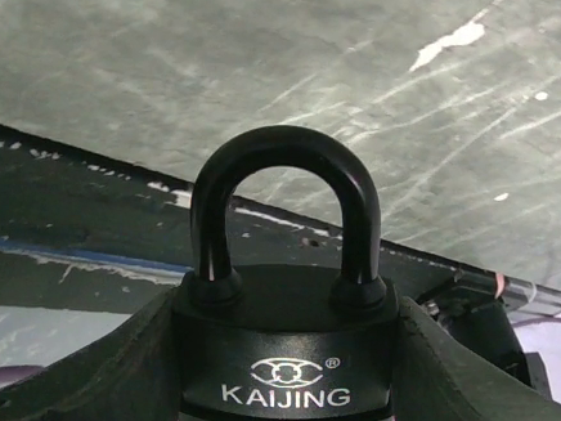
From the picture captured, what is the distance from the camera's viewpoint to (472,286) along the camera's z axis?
511mm

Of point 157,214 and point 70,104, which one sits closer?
point 70,104

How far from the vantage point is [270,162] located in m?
0.113

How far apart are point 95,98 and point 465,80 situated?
15.7cm

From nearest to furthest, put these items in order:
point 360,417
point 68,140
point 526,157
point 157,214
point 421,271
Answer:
point 360,417 → point 68,140 → point 157,214 → point 526,157 → point 421,271

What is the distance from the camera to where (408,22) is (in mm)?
211

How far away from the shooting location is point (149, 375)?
105 mm

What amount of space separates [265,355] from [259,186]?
0.161m

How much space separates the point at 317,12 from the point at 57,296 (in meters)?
0.209

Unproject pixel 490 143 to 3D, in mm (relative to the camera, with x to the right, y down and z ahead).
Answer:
(118, -37, 305)

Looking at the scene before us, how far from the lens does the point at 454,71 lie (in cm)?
24.2

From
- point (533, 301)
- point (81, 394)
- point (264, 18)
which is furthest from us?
point (533, 301)

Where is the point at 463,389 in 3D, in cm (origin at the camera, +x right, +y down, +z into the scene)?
(2.8, 2.7, 8.1)

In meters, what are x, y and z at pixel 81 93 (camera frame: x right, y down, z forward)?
(-0.068, -0.040, 0.198)

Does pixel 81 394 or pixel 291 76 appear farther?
pixel 291 76

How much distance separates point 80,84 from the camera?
0.195 m

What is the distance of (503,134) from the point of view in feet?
0.983

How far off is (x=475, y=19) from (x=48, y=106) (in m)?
0.163

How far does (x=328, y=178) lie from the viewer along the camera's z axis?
11.3 cm

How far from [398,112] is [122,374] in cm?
19.9

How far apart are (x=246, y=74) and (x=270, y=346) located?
12.0 centimetres

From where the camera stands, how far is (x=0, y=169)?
0.218 metres
